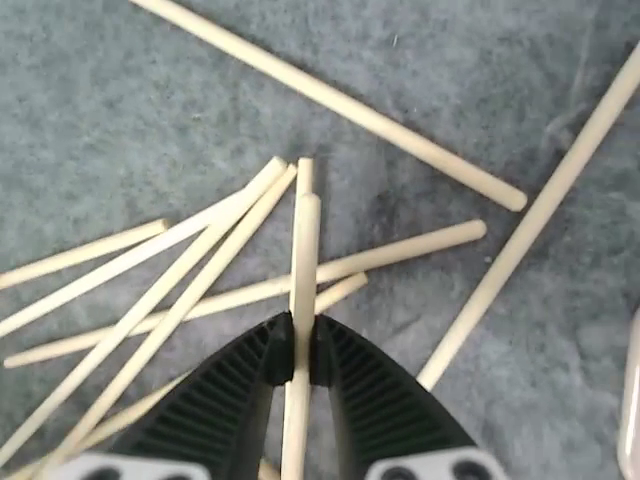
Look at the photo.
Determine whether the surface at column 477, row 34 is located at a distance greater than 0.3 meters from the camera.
no
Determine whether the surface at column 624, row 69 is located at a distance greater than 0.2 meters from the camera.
no
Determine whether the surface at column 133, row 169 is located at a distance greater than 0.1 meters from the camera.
yes
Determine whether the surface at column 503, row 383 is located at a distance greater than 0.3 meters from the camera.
no
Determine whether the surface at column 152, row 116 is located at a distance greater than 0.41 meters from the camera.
no
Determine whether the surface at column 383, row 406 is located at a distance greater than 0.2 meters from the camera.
no
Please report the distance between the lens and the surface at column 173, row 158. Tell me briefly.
In this image, the depth of the surface at column 173, row 158 is roughly 0.18 meters.
